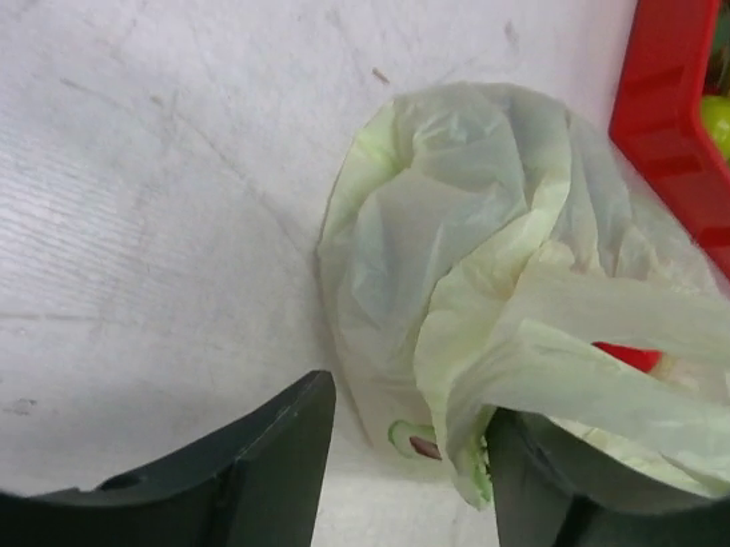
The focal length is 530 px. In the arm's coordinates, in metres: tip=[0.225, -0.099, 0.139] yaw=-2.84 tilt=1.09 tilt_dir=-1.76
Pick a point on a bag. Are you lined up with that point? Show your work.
Bag: pixel (509, 180)
Where the gripper would land if lowered vertically: (235, 364)
Error right in the picture ≈ 0.080 m
Error up in the picture ≈ 0.081 m
Picture right, in the arm's axes = (cos(yaw), sin(yaw)) = (cos(-2.84), sin(-2.84)) = (-0.955, -0.297)
Picture up, in the arm's axes = (-sin(yaw), cos(yaw)) = (0.297, -0.955)
Move = error right × picture right + error up × picture up = 0.080 × (-0.955, -0.297) + 0.081 × (0.297, -0.955) = (-0.052, -0.101) m
Goal = tip + move = (0.225, -0.099) + (-0.052, -0.101) = (0.173, -0.200) m
Distance to move = √((-0.052)² + (-0.101)²) = 0.114 m
Lined up (within 0.02 m)? 0.114 ≥ 0.02, so no
